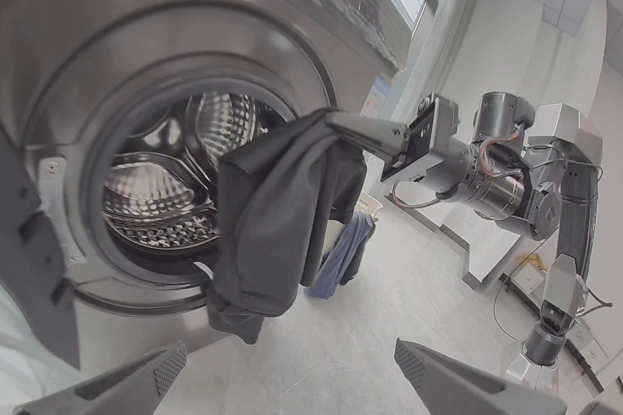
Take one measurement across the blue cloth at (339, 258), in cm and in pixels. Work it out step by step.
True size ≈ 35.2 cm
Edge pixels: (315, 297), (367, 215)
Size in pixels = √((367 - 315)² + (297 - 215)²) = 97 px
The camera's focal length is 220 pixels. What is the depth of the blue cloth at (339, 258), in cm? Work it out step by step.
Distance from the camera = focal length · true size / size in pixels = 220 · 35.2 / 97 = 79.8 cm
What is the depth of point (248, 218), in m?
0.188
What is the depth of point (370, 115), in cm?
37.1
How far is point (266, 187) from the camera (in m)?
0.185
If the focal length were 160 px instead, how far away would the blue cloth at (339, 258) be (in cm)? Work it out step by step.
Distance from the camera = focal length · true size / size in pixels = 160 · 35.2 / 97 = 58.1 cm
